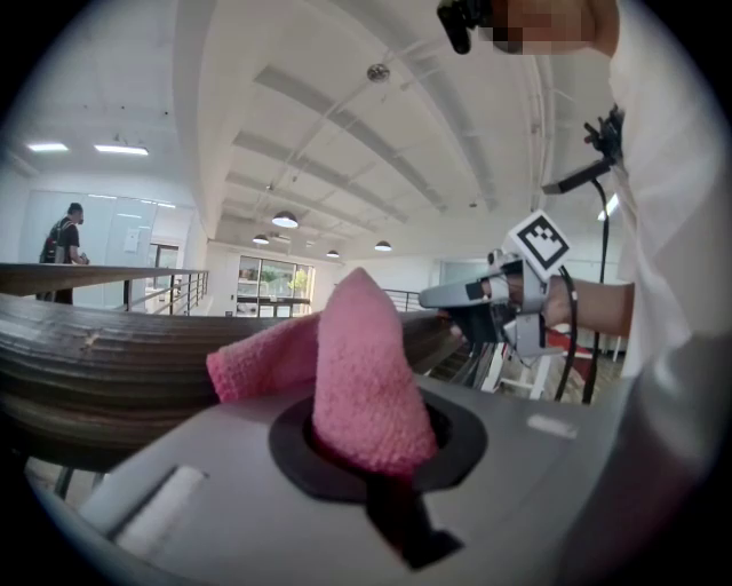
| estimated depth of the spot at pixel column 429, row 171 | 3.299 m |
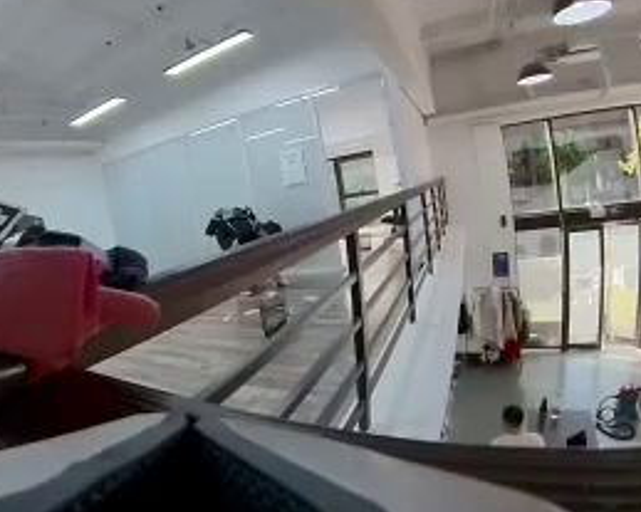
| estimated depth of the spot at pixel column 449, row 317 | 2.862 m |
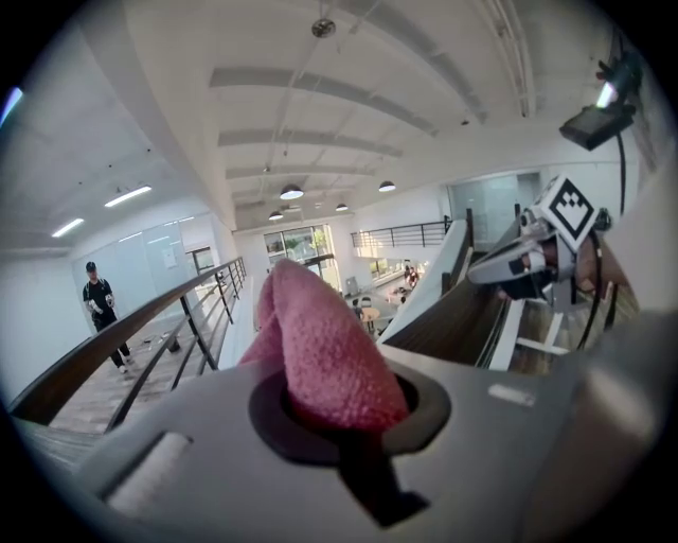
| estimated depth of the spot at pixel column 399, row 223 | 6.076 m |
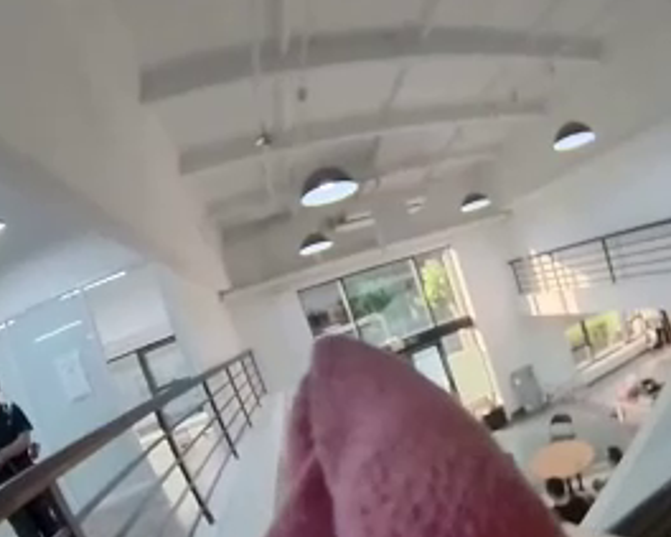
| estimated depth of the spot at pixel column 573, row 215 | 5.801 m |
